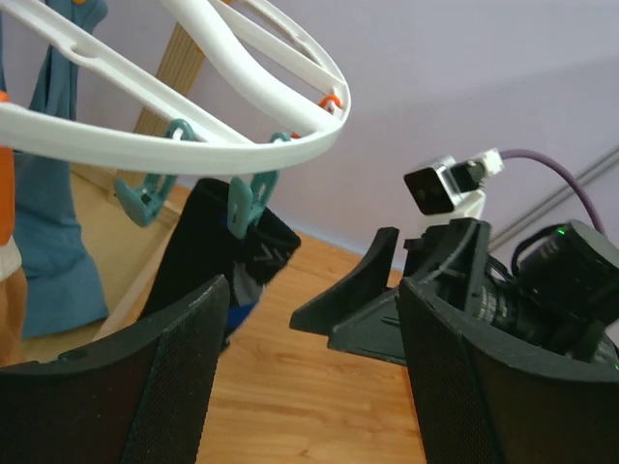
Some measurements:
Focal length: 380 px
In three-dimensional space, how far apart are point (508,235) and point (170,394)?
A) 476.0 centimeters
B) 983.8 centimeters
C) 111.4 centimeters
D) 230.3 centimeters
C
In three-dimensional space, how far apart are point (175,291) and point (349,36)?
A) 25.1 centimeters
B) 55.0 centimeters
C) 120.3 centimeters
B
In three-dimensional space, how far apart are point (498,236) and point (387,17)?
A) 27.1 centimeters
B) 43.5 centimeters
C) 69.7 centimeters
C
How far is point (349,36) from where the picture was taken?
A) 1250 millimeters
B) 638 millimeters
B
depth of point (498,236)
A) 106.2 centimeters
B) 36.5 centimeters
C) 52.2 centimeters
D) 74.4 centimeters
A
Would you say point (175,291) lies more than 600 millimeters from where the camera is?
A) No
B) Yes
A
